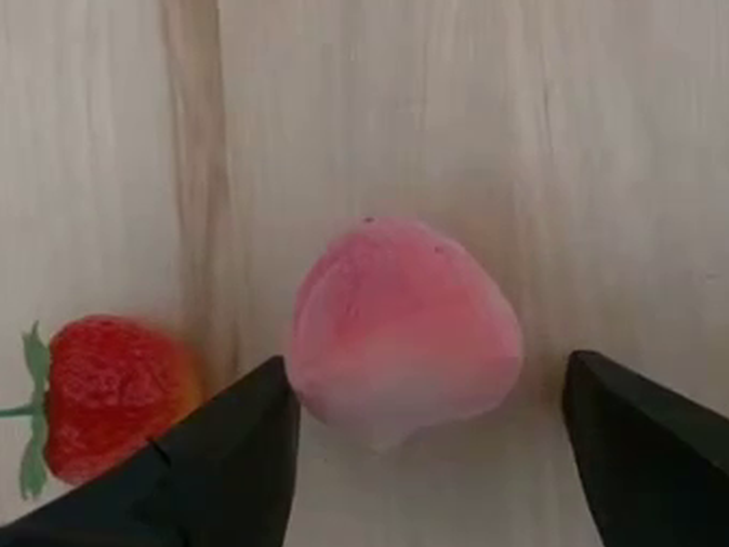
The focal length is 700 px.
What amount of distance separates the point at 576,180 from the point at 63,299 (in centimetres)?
8.9

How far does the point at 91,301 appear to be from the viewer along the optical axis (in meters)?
0.122

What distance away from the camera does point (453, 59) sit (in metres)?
0.112

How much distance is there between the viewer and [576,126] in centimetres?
10.9

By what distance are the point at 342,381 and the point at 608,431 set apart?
35mm

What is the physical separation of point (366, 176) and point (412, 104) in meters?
0.014

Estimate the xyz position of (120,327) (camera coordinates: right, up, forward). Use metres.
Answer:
(-0.039, -0.009, 0.111)

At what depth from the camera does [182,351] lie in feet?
0.378

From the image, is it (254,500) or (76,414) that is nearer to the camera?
(254,500)

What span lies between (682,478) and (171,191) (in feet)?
0.289

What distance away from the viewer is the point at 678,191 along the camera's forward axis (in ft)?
0.352

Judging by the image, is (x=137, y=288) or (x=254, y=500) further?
(x=137, y=288)

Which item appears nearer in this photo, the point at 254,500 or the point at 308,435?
the point at 254,500

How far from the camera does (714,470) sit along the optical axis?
0.222 feet

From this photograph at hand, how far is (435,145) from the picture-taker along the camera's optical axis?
113 mm

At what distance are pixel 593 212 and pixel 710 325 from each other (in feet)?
0.081

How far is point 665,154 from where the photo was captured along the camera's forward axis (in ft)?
0.353

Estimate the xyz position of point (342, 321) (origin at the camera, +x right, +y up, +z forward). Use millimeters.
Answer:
(-3, -6, 93)

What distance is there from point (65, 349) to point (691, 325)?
97mm

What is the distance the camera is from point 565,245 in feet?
0.361

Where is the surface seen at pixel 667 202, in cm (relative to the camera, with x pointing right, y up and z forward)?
(4.7, 1.1, 10.8)
